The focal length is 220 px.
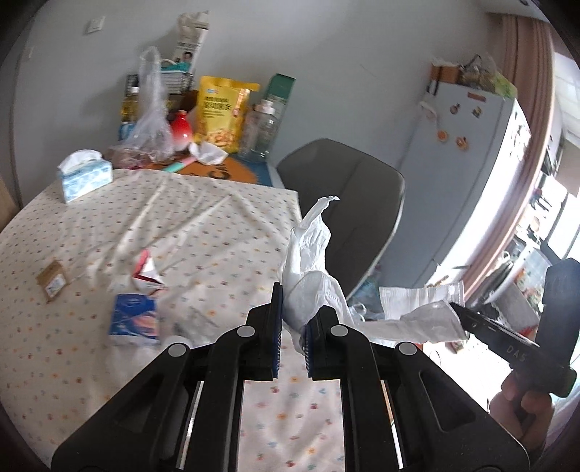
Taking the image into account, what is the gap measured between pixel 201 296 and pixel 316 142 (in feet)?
2.337

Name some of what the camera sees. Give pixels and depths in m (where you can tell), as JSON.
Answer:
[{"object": "crumpled white tissue", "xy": [308, 261], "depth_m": 0.119}, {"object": "blue tissue box", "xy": [84, 176]}, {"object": "yellow snack bag", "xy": [221, 113], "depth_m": 0.664}, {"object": "red-and-white torn wrapper", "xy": [147, 272], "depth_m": 0.251}, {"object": "dotted tablecloth", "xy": [181, 203], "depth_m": 0.424}, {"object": "clear plastic wrapper", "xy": [417, 296]}]

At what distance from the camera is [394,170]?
0.674m

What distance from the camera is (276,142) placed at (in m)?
0.973

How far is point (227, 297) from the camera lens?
10.86 inches

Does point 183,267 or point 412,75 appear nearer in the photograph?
point 183,267

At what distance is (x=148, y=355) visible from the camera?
174mm

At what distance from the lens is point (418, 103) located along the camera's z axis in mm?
909

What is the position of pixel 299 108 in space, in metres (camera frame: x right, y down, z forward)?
(0.044, -0.553, 0.891)

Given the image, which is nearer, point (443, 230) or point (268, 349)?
point (268, 349)

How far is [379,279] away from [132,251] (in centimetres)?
116.3

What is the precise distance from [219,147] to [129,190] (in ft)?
1.328

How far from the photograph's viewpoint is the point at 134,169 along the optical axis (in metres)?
0.475

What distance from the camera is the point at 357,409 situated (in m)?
0.040

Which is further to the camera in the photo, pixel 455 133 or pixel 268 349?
pixel 455 133

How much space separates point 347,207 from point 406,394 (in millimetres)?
726

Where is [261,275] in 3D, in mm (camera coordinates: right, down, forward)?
(-42, 63, 328)

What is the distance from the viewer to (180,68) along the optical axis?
597 mm
